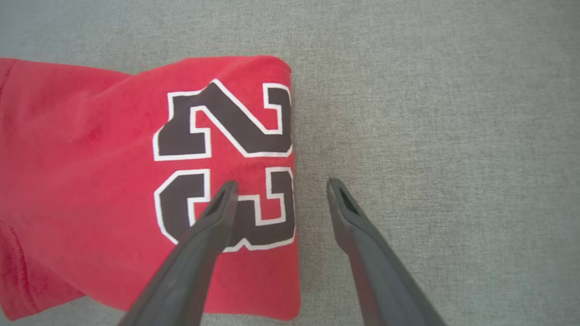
<question>Tell me the distance from the camera to the spot at pixel (147, 174).</question>
<answer>roughly 0.124m</answer>
<question>Under 0.065m from the camera, the spot at pixel (278, 123)?</question>
<answer>no</answer>
<question>Depth estimate for the spot at pixel (178, 195), please.</question>
<answer>roughly 0.120m</answer>
<question>Measure the straight-line distance from the spot at pixel (291, 237) to the spot at pixel (310, 220).</question>
<answer>roughly 0.024m</answer>
<question>How much further away from here is the spot at pixel (310, 220) than the spot at pixel (250, 225)?</question>
<answer>roughly 0.031m</answer>
